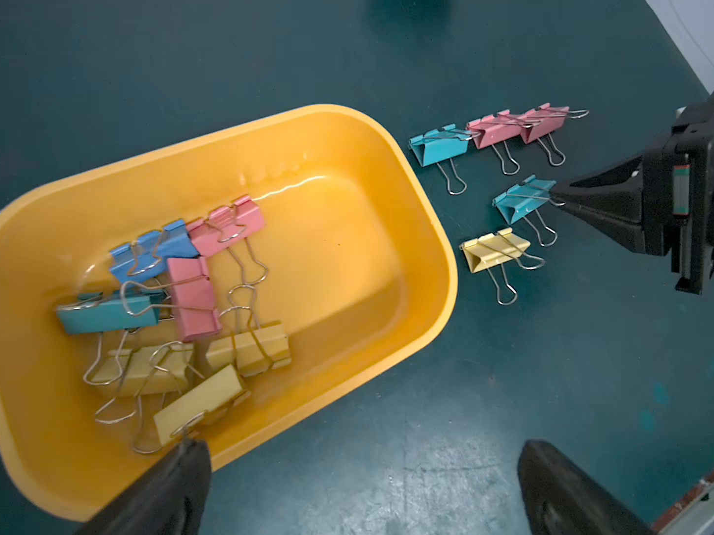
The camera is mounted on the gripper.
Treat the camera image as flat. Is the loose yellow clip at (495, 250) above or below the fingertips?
above
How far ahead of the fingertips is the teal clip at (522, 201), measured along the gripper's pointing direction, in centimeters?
22.0 cm
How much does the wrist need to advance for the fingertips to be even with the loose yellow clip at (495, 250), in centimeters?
18.8 cm
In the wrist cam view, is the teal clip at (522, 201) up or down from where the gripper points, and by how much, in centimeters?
up: 1.1 cm
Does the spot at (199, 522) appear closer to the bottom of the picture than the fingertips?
yes
